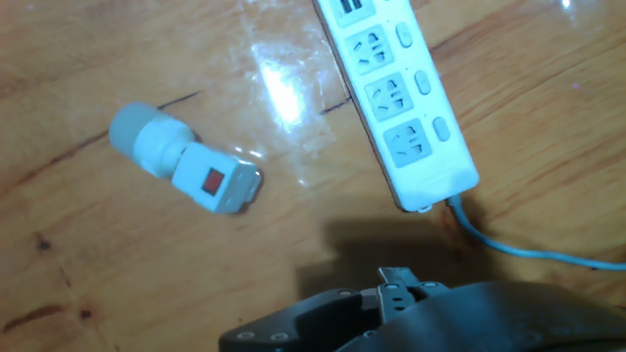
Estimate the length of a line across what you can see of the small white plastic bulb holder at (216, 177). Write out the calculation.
Actual size ≈ 12.8 cm
Opposite edges: (114, 118), (251, 199)
Size in the image = √((251 - 114)² + (199 - 118)²) = 159 px
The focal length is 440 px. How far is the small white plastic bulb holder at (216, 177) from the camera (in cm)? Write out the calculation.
Distance = focal length × actual size / size in the image = 440 × 12.8 / 159 = 35.4 cm
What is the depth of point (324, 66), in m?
0.402
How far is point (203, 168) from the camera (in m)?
0.331
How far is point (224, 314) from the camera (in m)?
0.412
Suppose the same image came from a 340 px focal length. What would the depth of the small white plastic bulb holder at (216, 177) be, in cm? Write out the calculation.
Distance = focal length × actual size / size in the image = 340 × 12.8 / 159 = 27.4 cm
